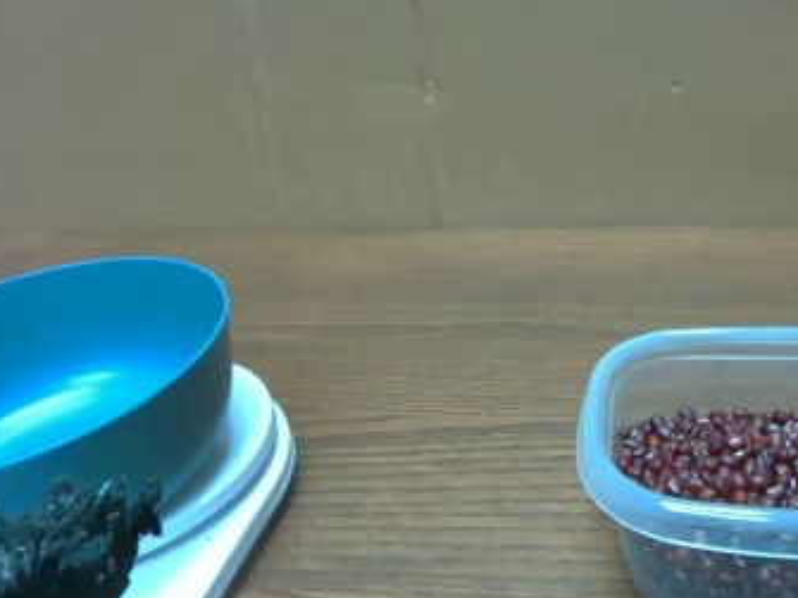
finger-to-white scale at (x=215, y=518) gap: 275 mm
the bowl at (x=51, y=377) offset from gripper (L/R): 232 mm to the left
the bowl at (x=51, y=377) along-axis distance ahead of gripper: 249 mm
